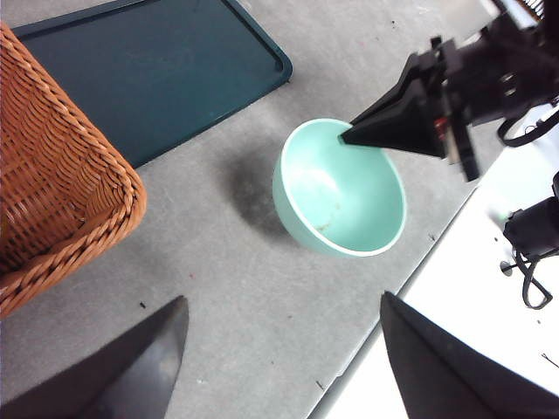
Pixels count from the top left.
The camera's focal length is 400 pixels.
Is the basket seen at <72, 196> within 10 centimeters of the gripper's fingertips by straight-line distance?
=> no
Tell me: does a rightward step of the gripper take it away from the teal bowl seen at <338, 191>?
=> no
